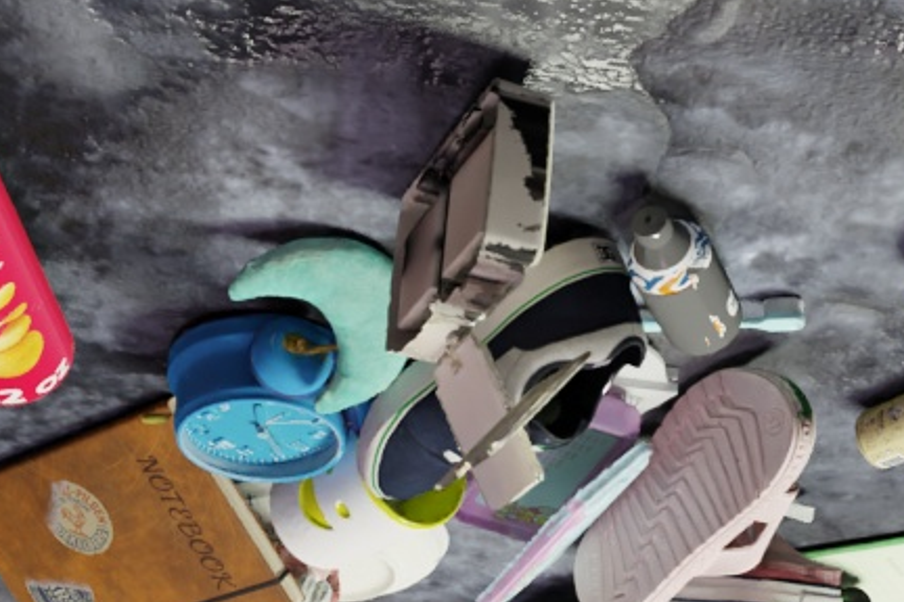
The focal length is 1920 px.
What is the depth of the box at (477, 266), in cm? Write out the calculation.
Edges: (502, 82), (488, 504)
True span ≈ 20.5 cm
Span in the image = √((502 - 488)² + (504 - 82)²) = 422 px
Depth = focal length × true span / span in the image = 1920 × 20.5 / 422 = 93.3 cm
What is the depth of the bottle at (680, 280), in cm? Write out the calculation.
Edges: (643, 202), (712, 355)
True span ≈ 8.9 cm
Span in the image = √((712 - 643)² + (355 - 202)²) = 168 px
Depth = focal length × true span / span in the image = 1920 × 8.9 / 168 = 101.7 cm
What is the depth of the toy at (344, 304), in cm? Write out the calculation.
Edges: (272, 248), (384, 390)
True span ≈ 9.9 cm
Span in the image = √((384 - 272)² + (390 - 248)²) = 181 px
Depth = focal length × true span / span in the image = 1920 × 9.9 / 181 = 105.0 cm
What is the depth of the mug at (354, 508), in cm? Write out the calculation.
Edges: (267, 506), (458, 506)
True span ≈ 12.2 cm
Span in the image = 458 - 267 = 191 px
Depth = focal length × true span / span in the image = 1920 × 12.2 / 191 = 122.6 cm
